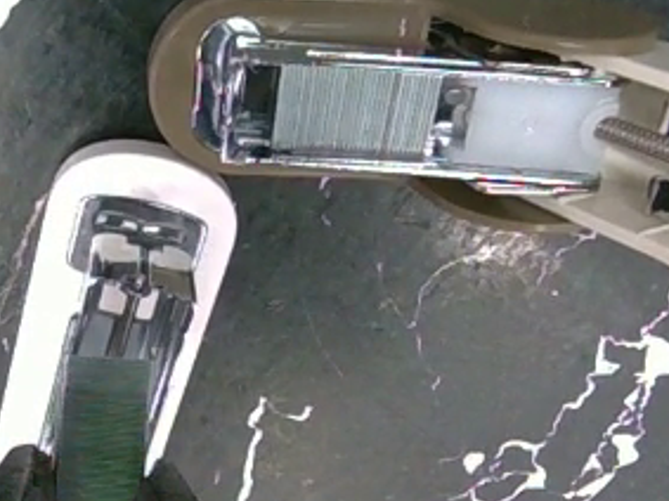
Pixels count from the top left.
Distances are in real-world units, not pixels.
Can you measure the point at (537, 291) to the point at (5, 464)?
Answer: 3.8 inches.
Could you estimate how far the point at (625, 194) is from the camera?
Answer: 5.9 inches.
Work out how far the point at (117, 405) is from the camera's viewpoint.
Answer: 5.6 inches.
The point at (634, 296) and the point at (152, 327): which of them is farther from the lens?
Answer: The point at (634, 296).
Please tell me whether the point at (5, 464) or the point at (362, 454) is farther from the camera.
Answer: The point at (362, 454).
